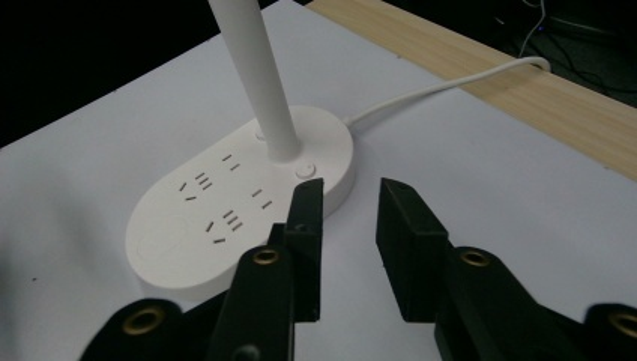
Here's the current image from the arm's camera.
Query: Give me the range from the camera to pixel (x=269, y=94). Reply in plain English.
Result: The z-distance from the camera to pixel (x=269, y=94) is 193 millimeters.
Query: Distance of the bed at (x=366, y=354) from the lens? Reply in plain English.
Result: I can't tell, because I don't see any bed.
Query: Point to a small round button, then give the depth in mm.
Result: (x=305, y=169), 232 millimeters
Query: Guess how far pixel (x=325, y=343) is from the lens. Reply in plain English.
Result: The camera depth at pixel (x=325, y=343) is 195 millimeters.
